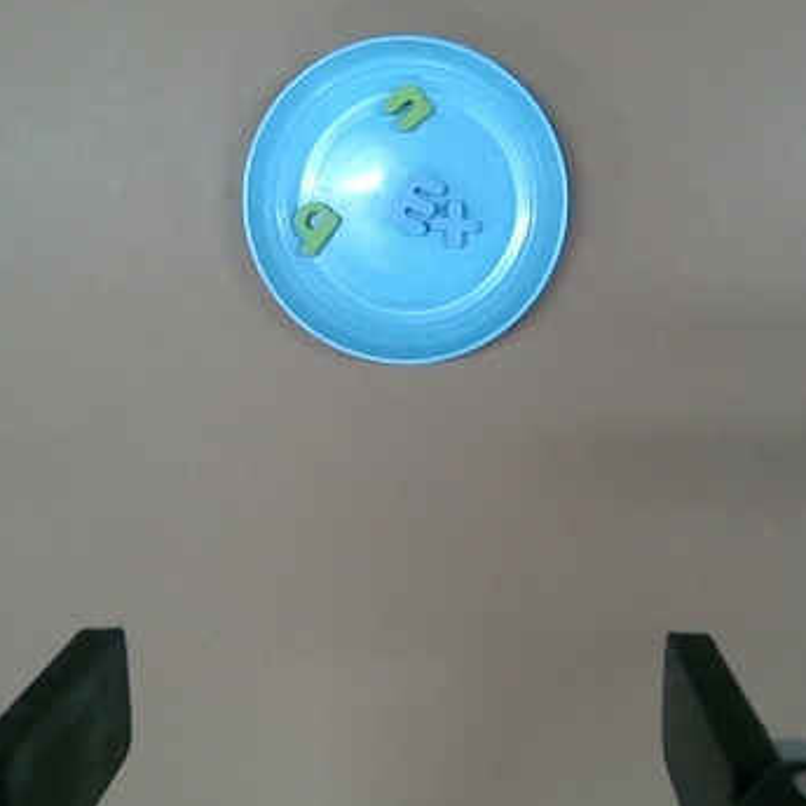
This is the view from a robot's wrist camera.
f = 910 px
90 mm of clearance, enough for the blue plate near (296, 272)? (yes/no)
no
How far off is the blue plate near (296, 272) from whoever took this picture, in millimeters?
Roughly 574 mm.
